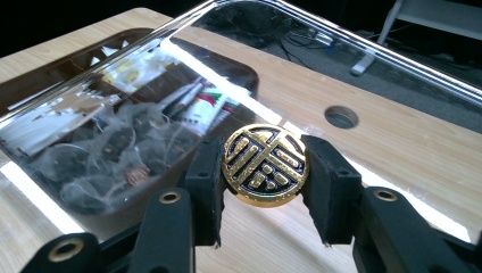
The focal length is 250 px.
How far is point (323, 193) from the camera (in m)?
0.077
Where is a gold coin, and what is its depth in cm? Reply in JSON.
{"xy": [265, 167], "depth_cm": 9.0}
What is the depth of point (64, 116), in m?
0.271
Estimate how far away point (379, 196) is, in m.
0.067
